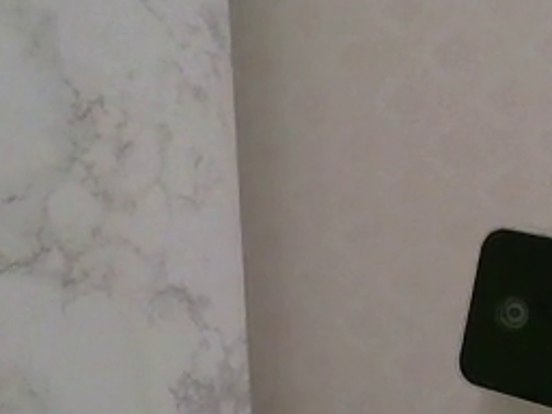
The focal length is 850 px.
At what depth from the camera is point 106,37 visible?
424mm

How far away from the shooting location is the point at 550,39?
60.3 centimetres

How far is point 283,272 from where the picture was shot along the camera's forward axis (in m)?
0.656

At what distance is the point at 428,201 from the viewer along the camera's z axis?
2.064ft

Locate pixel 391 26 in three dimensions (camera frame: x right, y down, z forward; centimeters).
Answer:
(8.5, -13.0, 63.0)

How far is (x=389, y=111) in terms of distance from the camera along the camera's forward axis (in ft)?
2.078

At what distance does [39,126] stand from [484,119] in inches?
14.03

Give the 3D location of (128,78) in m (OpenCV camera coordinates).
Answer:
(-0.073, -0.063, 0.445)

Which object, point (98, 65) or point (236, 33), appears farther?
point (236, 33)

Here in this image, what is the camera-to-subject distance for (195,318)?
516mm

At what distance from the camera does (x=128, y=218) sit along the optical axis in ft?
1.427

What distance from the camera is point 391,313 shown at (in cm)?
63.9

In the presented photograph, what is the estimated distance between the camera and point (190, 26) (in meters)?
0.534

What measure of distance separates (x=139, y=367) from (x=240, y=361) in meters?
0.166

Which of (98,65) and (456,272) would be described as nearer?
(98,65)

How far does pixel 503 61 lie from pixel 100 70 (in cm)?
31.6

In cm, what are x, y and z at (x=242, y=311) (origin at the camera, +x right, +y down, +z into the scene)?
(-2.3, 7.5, 60.6)

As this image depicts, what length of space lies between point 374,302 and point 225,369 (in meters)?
0.139

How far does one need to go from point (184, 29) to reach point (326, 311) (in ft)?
0.793

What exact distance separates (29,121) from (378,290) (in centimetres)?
35.0
